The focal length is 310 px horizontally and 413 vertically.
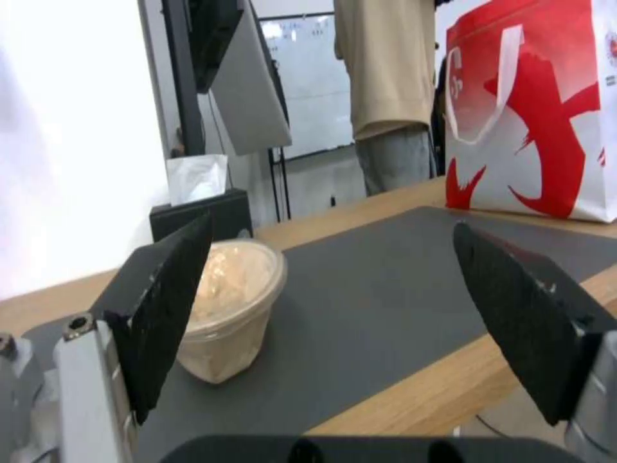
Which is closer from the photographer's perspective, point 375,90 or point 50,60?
point 50,60

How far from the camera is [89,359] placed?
66 millimetres

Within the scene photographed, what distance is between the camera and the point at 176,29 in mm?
845

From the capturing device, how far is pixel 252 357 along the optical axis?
12.10 inches

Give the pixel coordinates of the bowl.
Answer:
(235, 302)

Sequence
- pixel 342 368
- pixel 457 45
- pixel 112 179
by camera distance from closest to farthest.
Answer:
pixel 342 368
pixel 457 45
pixel 112 179

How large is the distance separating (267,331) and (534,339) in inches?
11.93

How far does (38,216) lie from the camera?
656 millimetres

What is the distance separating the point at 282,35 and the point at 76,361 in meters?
2.886

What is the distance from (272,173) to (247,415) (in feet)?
8.163

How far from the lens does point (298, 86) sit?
108.27 inches

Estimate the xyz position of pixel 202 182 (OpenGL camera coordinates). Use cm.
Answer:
(-22.7, 8.2, -67.2)

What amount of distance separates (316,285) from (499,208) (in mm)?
380

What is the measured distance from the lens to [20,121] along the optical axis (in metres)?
0.630

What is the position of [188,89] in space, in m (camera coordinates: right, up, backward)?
(-0.334, 0.305, -0.873)

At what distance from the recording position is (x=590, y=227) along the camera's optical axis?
1.504ft

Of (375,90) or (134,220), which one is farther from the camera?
(375,90)

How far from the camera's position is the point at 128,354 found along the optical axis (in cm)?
7.7
